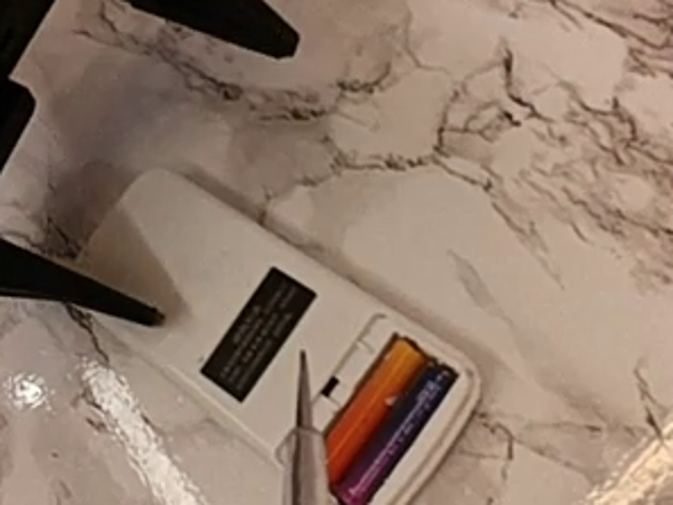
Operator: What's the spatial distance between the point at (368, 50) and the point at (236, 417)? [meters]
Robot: approx. 0.133m
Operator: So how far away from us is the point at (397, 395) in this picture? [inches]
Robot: approx. 8.0in
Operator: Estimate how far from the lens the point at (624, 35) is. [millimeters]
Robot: approx. 237mm
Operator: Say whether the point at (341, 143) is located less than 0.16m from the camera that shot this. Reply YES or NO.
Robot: NO
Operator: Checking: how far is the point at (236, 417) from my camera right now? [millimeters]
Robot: approx. 212mm
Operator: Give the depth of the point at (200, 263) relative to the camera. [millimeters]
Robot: approx. 232mm
